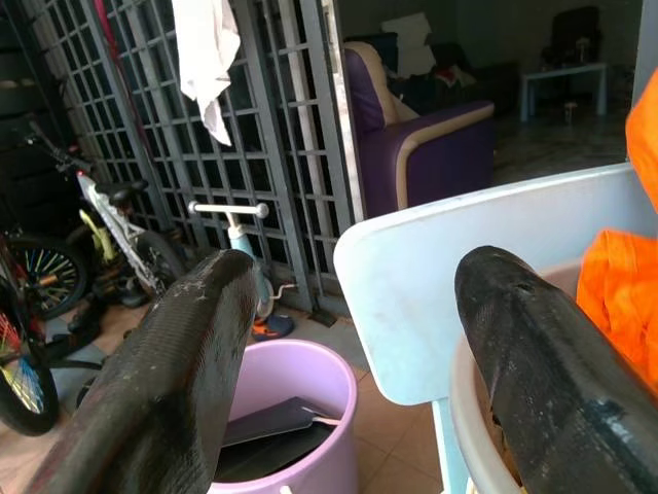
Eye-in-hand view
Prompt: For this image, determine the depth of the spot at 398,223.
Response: I'd estimate 15.1 inches.

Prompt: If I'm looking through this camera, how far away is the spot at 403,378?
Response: 17.1 inches, roughly.

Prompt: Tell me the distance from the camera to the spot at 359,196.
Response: That's 50.1 inches.

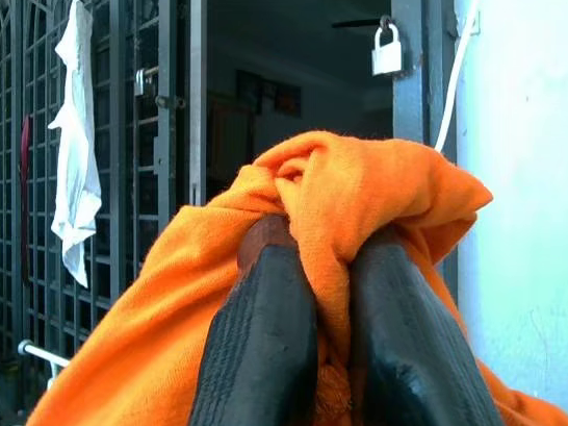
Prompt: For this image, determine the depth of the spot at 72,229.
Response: I'd estimate 49.9 inches.

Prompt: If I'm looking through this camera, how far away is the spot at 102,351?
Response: 3.8 inches, roughly.

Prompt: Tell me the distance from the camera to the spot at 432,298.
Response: That's 2.5 inches.

